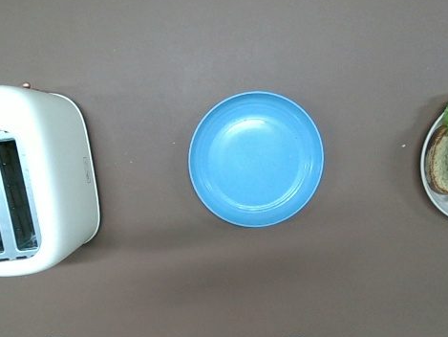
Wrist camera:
<question>To reach the blue plate seen at column 256, row 148, which way would the toaster need to slide across the image, right or left?</question>
<answer>right</answer>
<question>Does the width of the blue plate seen at column 256, row 148 fall short of 0.09 m? Reply YES or NO.</question>
<answer>NO</answer>
